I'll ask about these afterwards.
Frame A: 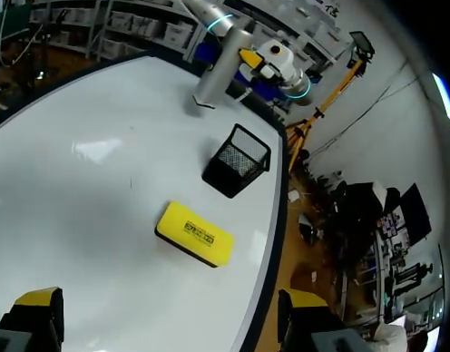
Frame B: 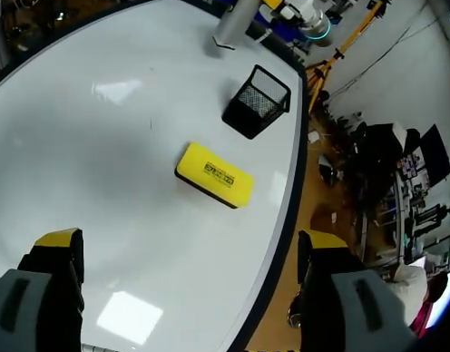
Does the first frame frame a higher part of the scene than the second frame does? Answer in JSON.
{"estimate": "yes"}

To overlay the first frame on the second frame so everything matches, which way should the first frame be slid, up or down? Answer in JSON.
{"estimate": "up"}

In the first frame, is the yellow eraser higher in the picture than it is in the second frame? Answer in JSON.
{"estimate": "no"}

